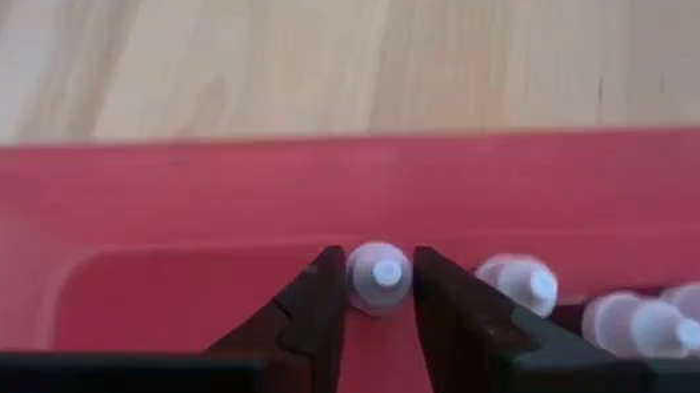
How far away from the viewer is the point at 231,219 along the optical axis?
0.141 metres

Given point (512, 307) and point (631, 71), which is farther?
point (631, 71)

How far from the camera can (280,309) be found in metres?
0.072

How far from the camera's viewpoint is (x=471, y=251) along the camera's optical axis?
5.62 inches

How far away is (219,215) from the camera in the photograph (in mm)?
141

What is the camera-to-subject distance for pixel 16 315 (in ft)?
0.406

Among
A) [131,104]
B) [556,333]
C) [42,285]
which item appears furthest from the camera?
[131,104]

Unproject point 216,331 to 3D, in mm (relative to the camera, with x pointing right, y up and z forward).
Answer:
(-41, -42, 131)

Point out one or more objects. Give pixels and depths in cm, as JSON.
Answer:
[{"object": "pale-capped bottle", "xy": [378, 276], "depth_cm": 10.0}]

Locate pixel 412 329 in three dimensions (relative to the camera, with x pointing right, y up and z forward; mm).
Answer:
(20, -42, 135)

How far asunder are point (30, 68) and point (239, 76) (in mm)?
76

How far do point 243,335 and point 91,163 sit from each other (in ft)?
0.357

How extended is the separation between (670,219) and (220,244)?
0.500 ft

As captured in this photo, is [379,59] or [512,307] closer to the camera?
[512,307]

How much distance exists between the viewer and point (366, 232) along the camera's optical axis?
142 millimetres

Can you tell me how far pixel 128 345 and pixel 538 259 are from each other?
0.436 ft

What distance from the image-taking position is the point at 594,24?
0.173 meters

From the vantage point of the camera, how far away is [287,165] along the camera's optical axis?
0.479 ft
